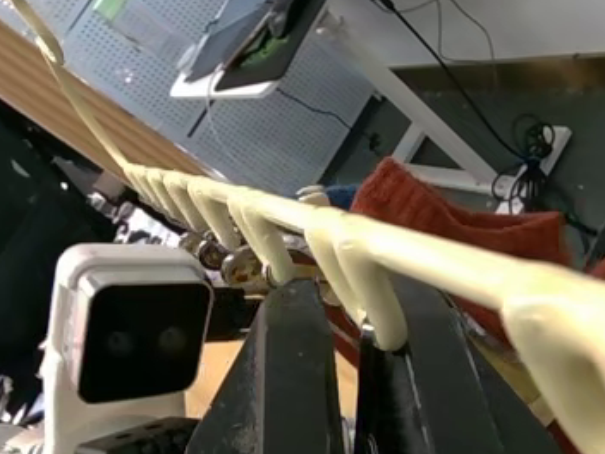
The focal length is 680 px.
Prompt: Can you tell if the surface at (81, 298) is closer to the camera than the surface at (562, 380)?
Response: no

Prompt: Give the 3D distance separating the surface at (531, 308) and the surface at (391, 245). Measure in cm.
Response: 1.7

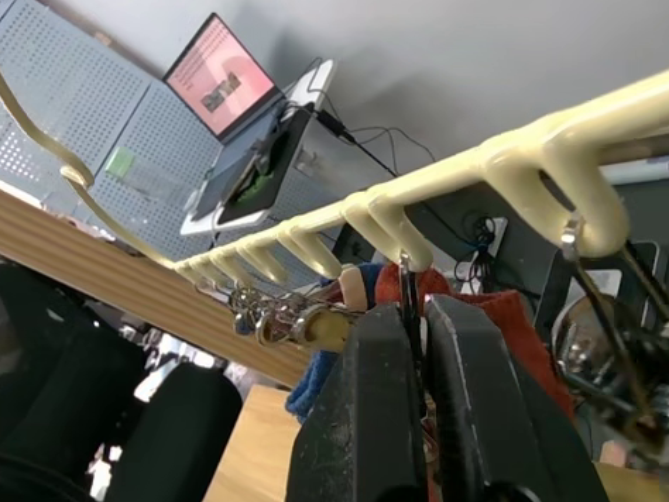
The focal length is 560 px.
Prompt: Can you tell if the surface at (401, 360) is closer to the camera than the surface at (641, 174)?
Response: yes

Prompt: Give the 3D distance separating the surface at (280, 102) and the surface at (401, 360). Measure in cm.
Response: 131.6

